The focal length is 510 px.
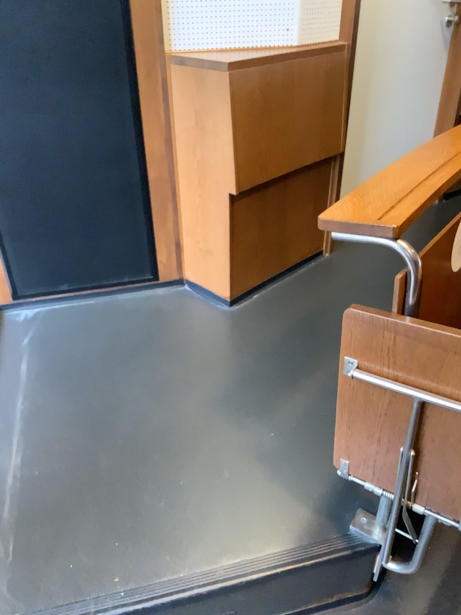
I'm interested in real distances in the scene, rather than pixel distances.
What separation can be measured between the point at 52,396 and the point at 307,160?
1283 mm

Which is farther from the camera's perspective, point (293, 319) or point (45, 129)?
point (293, 319)

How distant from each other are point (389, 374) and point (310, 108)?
132 cm

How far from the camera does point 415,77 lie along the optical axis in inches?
99.4

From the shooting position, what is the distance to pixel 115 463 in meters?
1.39

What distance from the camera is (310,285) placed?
2209 mm

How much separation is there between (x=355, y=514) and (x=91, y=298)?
1.34 m

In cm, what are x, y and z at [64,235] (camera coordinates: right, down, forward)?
(-63, -25, 196)

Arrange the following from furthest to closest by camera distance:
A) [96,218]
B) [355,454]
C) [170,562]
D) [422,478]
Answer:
1. [96,218]
2. [170,562]
3. [355,454]
4. [422,478]

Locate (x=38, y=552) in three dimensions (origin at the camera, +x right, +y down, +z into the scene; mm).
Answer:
(-440, 579, 1184)

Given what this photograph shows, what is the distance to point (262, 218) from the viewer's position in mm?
2018

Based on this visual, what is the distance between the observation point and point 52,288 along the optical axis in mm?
2057

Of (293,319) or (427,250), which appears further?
(293,319)

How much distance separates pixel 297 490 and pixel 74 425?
675 millimetres

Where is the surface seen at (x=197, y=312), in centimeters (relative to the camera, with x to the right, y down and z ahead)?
(-13, 5, 204)

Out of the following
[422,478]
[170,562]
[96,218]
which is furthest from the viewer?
[96,218]

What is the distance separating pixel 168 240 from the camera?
2.10 m

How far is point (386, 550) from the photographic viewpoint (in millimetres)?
1357

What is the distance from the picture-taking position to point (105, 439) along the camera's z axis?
1469 mm

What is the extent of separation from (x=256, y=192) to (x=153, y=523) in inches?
47.7

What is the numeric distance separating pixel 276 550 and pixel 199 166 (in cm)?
127

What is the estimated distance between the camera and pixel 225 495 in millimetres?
1305

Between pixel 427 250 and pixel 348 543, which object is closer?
pixel 427 250
